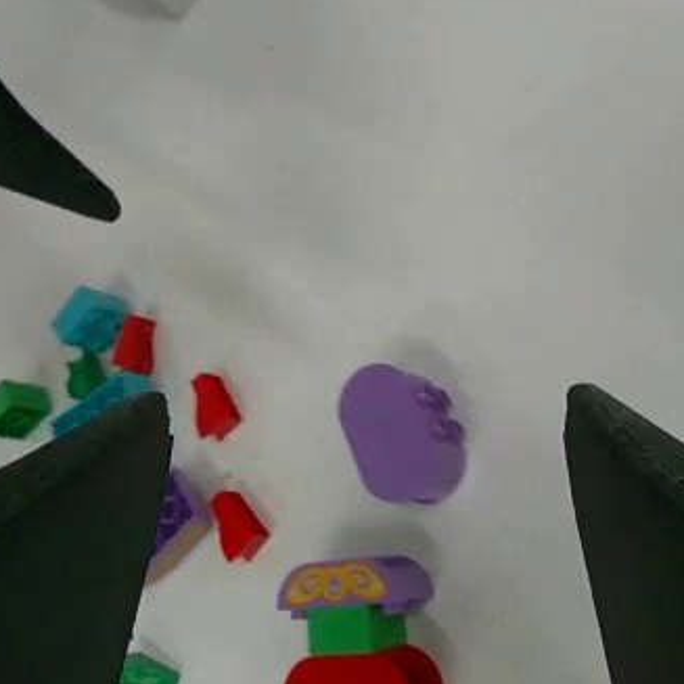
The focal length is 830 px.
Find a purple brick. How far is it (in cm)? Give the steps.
Location: (406, 440)
Endpoints: (401, 371), (401, 503)
Size in the image = 503 − 371 = 132 px
Actual size ≈ 5.6 cm
Depth = focal length × actual size / size in the image = 830 × 5.6 / 132 = 35.2 cm
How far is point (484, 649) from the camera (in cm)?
35.0
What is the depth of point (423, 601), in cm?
36.5
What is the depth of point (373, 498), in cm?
39.2
